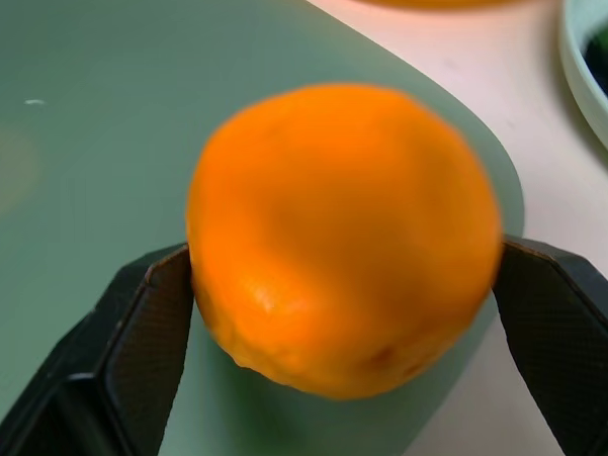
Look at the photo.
Pixel <447, 86> — depth (cm)? Reply in plain English.
Approximately 17.3 cm.
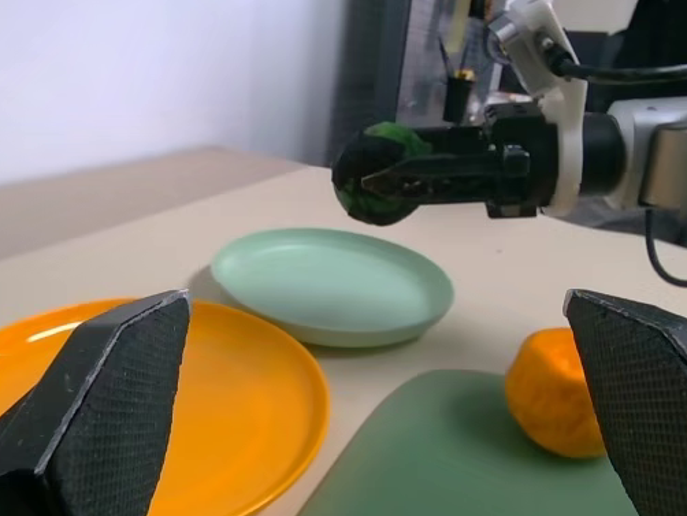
Pixel <407, 435> — depth (cm)? Reply in plain English.
Approximately 28.8 cm.
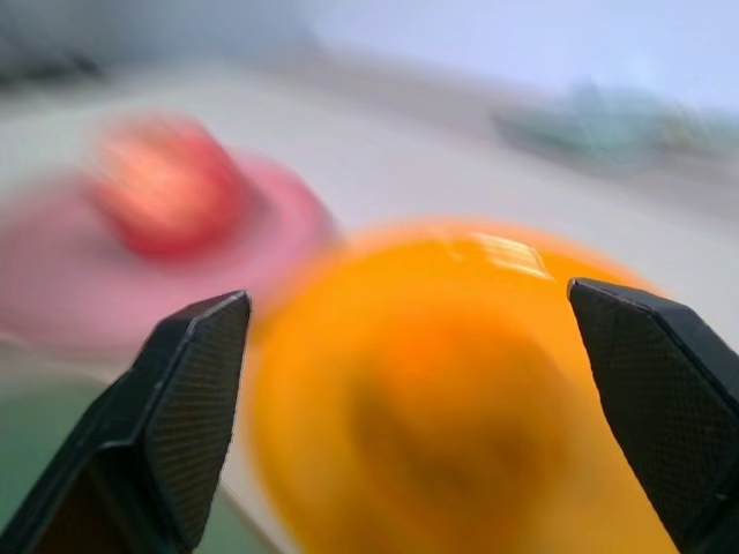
Pixel <202, 500> — depth (cm)? Reply in plain English.
Approximately 7.0 cm.
